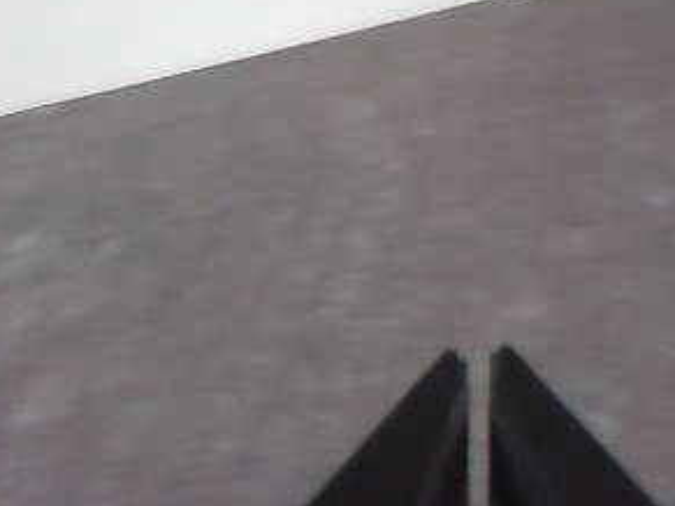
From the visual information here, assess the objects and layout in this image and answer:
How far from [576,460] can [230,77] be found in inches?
27.41

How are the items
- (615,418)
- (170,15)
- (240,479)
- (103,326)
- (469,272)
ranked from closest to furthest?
(615,418) → (240,479) → (469,272) → (103,326) → (170,15)

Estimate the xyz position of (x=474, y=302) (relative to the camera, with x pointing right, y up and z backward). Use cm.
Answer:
(6.2, -2.3, -47.4)

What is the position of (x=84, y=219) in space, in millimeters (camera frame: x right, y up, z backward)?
(-155, 22, -677)

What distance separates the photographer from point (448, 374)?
0.379 ft

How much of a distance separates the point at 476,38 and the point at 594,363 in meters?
0.318

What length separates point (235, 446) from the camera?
0.463 metres

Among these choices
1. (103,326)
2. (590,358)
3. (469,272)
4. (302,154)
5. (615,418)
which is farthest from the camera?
(302,154)

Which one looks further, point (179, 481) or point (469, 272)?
point (469, 272)

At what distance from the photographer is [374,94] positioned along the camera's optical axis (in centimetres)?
66.6

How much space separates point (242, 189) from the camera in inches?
24.93

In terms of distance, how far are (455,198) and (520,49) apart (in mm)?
150

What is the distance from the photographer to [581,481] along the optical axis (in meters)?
0.090

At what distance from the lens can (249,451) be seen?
45.7 centimetres

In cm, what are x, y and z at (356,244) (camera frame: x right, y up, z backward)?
(0.9, 0.4, -54.3)

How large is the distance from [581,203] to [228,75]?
354mm

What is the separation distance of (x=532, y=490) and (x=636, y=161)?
0.441 m

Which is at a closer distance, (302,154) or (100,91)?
(302,154)

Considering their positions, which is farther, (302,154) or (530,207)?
(302,154)

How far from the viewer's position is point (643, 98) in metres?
0.548

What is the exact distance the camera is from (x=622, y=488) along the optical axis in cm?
8.9

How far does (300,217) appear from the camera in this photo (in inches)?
23.07

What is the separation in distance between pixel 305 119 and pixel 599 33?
0.196 meters
